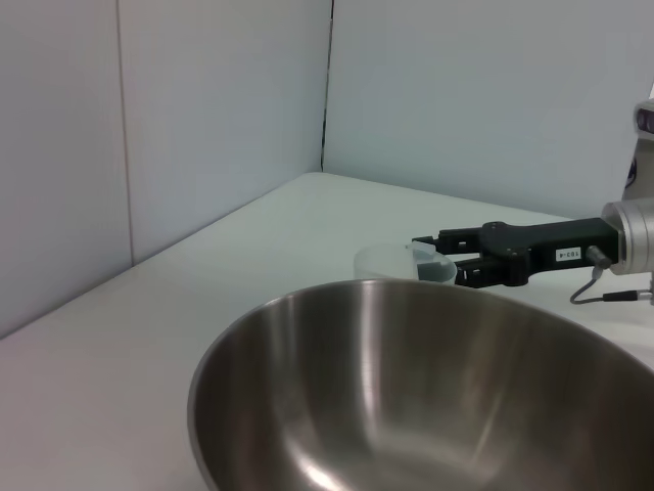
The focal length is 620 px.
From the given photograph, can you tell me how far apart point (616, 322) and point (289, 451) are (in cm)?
33.4

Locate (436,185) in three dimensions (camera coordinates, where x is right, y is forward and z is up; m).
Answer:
(0.157, 0.839, 0.084)

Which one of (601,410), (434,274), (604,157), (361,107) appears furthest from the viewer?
(361,107)

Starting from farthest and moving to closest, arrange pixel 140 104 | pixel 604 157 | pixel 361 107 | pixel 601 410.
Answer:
1. pixel 361 107
2. pixel 604 157
3. pixel 140 104
4. pixel 601 410

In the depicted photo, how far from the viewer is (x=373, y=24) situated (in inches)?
31.50

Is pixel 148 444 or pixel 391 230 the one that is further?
pixel 391 230

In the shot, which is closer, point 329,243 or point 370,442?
point 370,442

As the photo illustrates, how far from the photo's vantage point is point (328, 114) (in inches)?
34.19

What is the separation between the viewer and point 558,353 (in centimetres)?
33.4

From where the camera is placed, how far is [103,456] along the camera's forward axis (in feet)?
1.157

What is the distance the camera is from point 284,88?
2.457ft

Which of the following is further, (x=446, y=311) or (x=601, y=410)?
(x=446, y=311)

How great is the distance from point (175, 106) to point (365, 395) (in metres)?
0.339

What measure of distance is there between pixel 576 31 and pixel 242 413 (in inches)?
24.02

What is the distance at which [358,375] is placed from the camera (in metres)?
0.365

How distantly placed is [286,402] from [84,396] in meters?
0.147

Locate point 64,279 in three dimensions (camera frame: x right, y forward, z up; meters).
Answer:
(-0.203, 0.500, -0.025)

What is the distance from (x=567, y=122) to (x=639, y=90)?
0.264 feet

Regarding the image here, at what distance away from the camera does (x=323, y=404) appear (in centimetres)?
35.3

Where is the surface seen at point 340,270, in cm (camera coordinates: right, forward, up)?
(1.9, 58.9, -2.1)

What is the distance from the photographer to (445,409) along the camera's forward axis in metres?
0.367

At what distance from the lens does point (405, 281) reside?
366 mm

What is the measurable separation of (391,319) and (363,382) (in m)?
0.040
